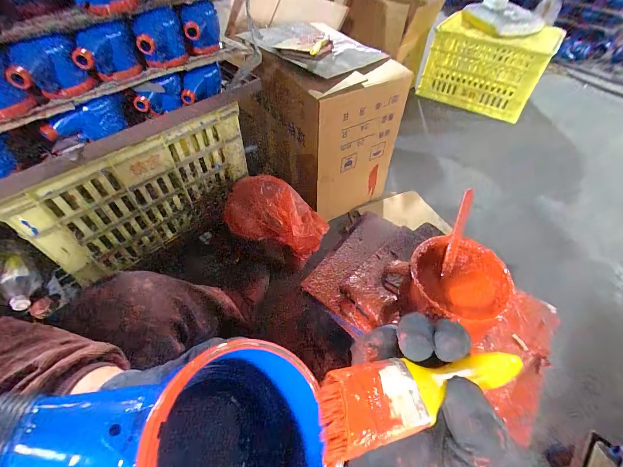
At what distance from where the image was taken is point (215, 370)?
0.165 metres

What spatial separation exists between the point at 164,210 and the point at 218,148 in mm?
207

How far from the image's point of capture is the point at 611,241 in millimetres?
1290

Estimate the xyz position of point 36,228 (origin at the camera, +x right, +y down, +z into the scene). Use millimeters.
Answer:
(-505, -9, 541)

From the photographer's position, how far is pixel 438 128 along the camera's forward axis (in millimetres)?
1441

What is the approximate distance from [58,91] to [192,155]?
266mm

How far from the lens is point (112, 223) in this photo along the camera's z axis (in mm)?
652

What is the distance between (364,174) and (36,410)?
1.014 metres

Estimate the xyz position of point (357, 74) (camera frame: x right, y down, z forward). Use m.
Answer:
(0.123, -0.425, 0.784)

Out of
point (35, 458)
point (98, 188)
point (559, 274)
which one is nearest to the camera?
point (35, 458)

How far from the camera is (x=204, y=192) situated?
32.05 inches

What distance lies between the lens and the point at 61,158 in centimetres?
51.0

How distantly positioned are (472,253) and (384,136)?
600mm

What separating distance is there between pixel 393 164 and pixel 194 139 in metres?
1.020

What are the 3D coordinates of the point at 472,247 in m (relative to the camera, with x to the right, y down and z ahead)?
(0.254, 0.023, 0.465)

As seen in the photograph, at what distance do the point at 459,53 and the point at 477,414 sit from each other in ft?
8.373

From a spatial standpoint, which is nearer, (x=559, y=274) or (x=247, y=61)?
(x=247, y=61)

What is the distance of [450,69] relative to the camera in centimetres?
209.7

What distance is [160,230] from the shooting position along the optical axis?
29.99 inches

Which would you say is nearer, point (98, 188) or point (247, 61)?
point (98, 188)

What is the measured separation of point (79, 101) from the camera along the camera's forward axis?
48.1 centimetres

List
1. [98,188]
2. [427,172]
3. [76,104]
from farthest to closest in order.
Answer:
[427,172] > [98,188] > [76,104]

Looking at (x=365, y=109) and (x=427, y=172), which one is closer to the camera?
(x=365, y=109)
